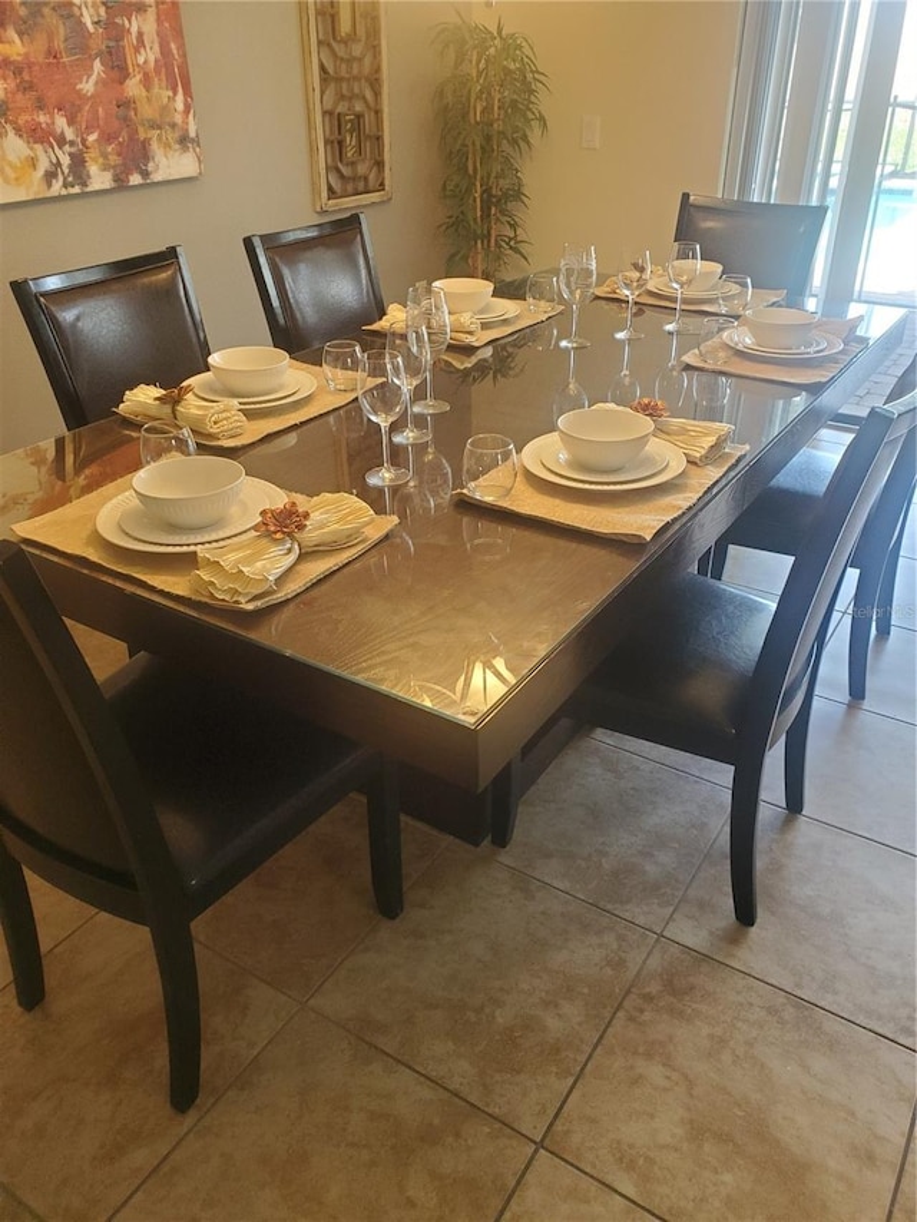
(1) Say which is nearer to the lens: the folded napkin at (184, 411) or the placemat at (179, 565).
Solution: The placemat
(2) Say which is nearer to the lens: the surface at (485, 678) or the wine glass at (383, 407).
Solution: The surface at (485, 678)
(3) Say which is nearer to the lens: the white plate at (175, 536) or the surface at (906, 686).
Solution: The white plate at (175, 536)
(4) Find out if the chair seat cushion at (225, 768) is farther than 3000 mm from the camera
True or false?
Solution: False
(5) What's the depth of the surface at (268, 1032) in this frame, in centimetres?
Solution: Approximately 220.5 cm
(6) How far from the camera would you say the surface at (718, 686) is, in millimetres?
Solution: Approximately 2244 mm
